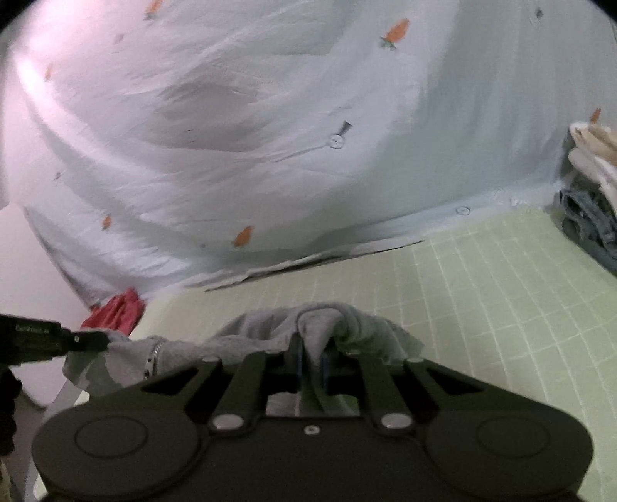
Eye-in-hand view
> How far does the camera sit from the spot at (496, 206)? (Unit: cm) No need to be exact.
48
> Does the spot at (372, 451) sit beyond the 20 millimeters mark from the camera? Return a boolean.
true
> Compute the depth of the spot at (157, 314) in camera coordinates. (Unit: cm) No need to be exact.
69
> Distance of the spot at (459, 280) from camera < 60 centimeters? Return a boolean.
true
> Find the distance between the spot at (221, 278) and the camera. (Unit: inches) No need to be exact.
27
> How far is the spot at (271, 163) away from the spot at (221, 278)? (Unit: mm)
332
